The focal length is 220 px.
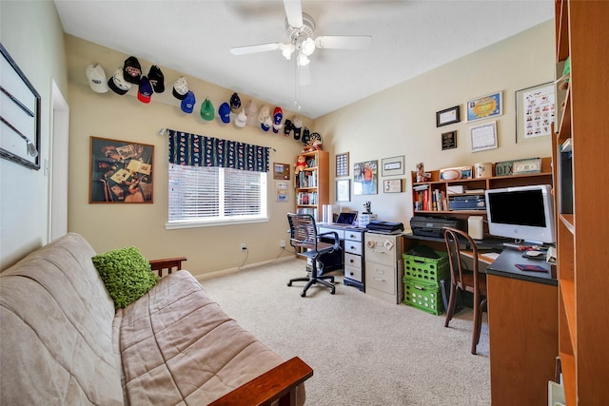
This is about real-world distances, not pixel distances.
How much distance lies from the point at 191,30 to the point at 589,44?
2.69m

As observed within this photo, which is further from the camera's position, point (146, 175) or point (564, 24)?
point (146, 175)

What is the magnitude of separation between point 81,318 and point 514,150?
334cm

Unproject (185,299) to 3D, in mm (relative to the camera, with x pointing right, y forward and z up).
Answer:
(-753, 1417, -606)

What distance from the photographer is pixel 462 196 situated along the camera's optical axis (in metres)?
2.34

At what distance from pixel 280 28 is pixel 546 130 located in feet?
8.52

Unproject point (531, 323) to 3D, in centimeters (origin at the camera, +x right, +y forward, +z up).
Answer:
(106, 105, -57)

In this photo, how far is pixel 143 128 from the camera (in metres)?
2.68

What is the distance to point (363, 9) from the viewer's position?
188cm

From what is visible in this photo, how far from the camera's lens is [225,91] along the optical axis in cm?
325

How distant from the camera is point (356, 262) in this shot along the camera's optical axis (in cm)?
279

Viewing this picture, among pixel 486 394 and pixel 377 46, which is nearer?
pixel 486 394

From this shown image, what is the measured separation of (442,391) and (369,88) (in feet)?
11.0

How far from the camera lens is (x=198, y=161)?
121 inches

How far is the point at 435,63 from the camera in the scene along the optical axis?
2.62 metres

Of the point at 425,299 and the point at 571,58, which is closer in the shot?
the point at 571,58

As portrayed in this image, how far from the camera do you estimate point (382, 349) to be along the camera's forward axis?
166 cm

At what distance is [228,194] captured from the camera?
3455 mm

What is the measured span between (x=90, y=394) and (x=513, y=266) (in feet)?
5.93

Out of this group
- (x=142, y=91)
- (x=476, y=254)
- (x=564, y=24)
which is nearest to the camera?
(x=564, y=24)

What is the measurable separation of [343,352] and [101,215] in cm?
277

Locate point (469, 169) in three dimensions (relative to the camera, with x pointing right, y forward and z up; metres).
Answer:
(1.72, 2.35, 0.35)

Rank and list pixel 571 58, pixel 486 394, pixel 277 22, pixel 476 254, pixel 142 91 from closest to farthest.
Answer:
pixel 571 58 → pixel 486 394 → pixel 476 254 → pixel 277 22 → pixel 142 91
